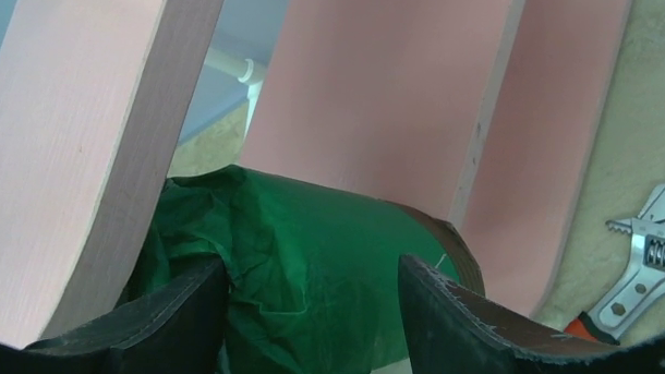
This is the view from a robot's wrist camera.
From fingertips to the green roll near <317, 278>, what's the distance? roughly 10 mm
